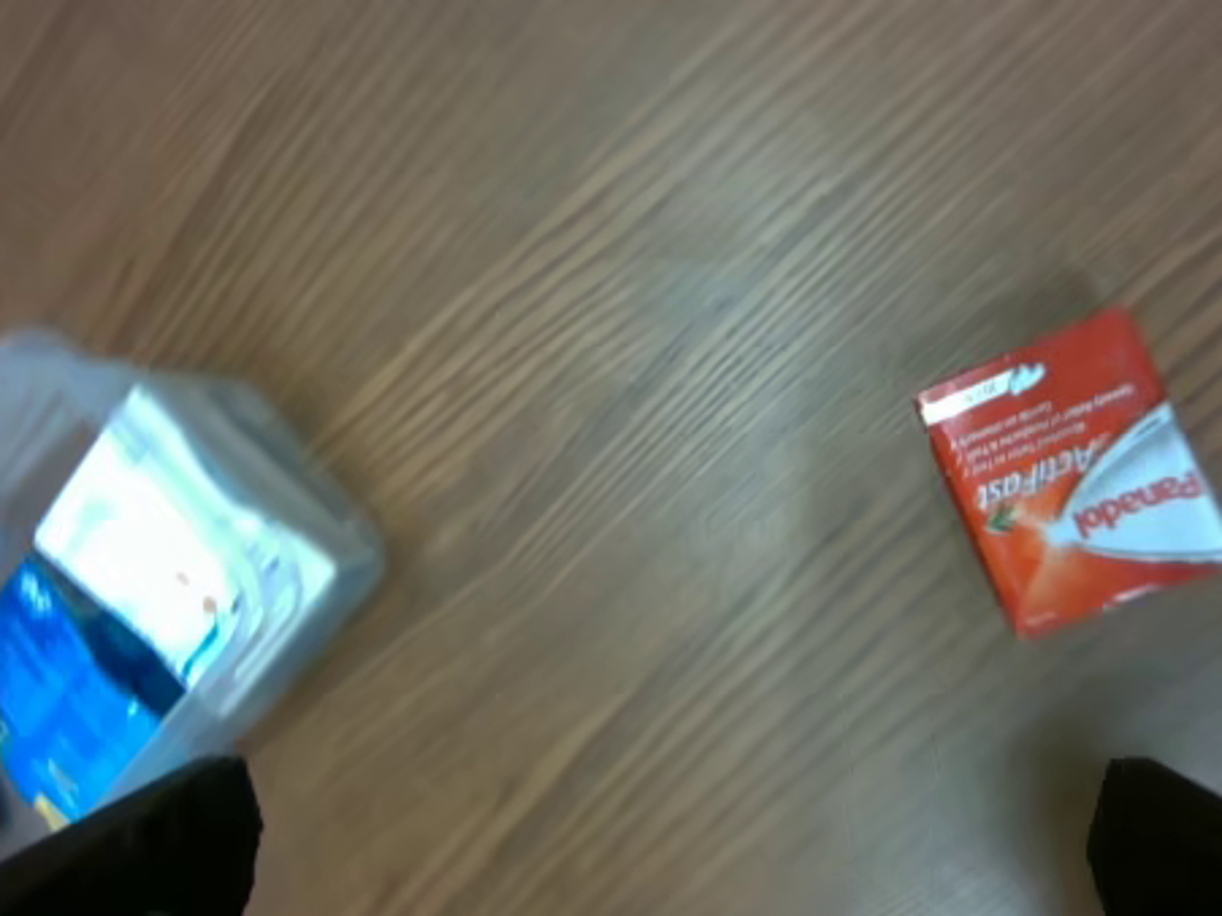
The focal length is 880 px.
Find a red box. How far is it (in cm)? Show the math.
Position in the image: (1082, 491)
Endpoints: (1017, 350), (1130, 597)
Span in the image = sqrt((1130 - 1017)^2 + (597 - 350)^2) = 272 px
Actual span ≈ 8.6 cm
Depth = focal length * actual span / span in the image = 880 * 8.6 / 272 = 27.8 cm
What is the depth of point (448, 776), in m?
0.375
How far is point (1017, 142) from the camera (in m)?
0.301
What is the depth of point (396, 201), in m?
0.357
